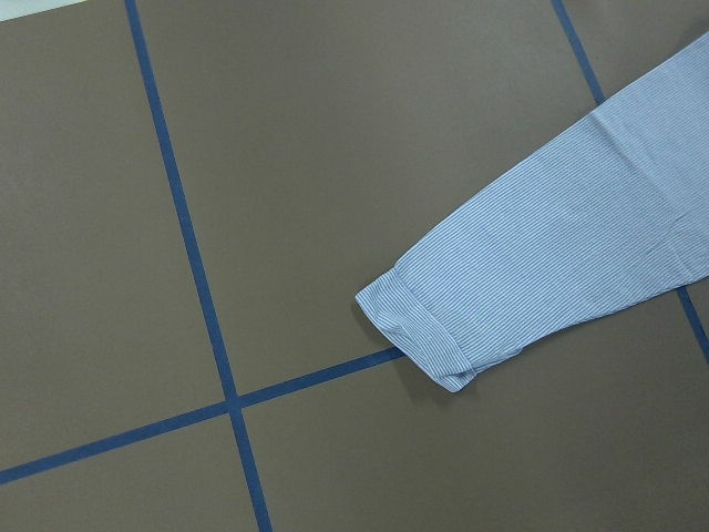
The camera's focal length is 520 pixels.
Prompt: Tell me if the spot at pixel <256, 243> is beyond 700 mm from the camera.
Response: No.

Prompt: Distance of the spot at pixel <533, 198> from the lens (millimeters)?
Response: I'd estimate 464 mm.

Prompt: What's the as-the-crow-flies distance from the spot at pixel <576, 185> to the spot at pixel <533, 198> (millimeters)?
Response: roughly 44 mm

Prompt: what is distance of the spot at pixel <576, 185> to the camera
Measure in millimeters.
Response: The spot at pixel <576, 185> sits about 469 mm away.

